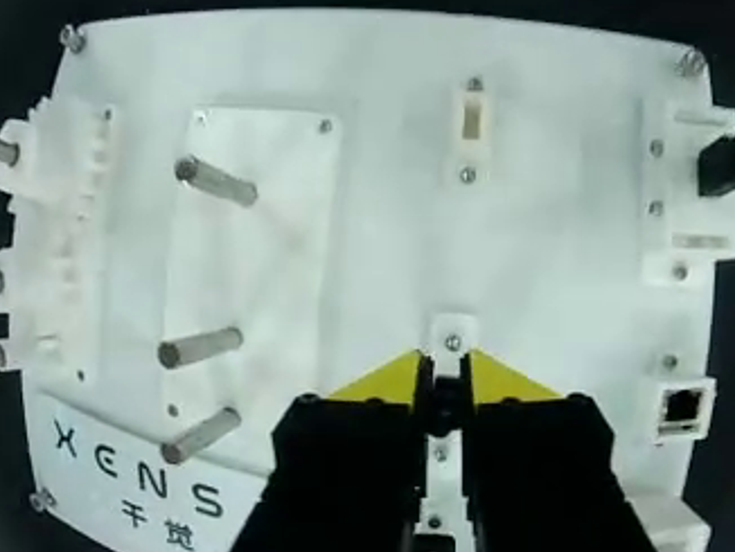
If I'm looking through this camera, how far away is pixel (544, 269)?
15.2 cm
distance from camera to pixel (375, 179)?
16.1 cm
camera to the socket board at (357, 174) distance pls
16.2 cm
Report the depth value at pixel (213, 271).
16.7 cm
Tell me how far it is between pixel (321, 377) and the socket board at (357, 174).
7.2 cm
